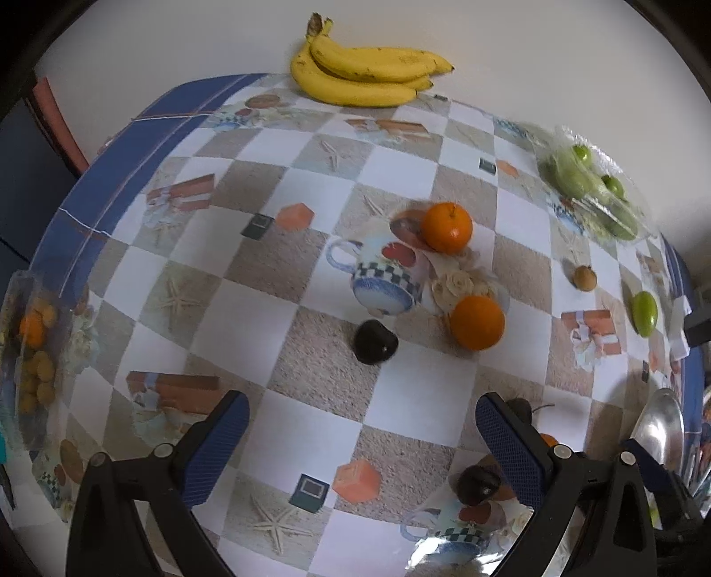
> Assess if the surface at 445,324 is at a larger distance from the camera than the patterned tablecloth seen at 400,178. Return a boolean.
False
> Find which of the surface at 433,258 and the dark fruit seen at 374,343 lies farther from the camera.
The surface at 433,258.
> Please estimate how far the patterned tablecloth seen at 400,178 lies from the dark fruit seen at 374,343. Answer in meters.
0.163 m.
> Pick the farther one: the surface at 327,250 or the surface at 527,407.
The surface at 327,250.
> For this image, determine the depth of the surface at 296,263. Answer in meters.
0.198 m.
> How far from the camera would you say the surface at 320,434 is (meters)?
0.161 m.
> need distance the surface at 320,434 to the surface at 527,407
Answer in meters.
0.142 m.
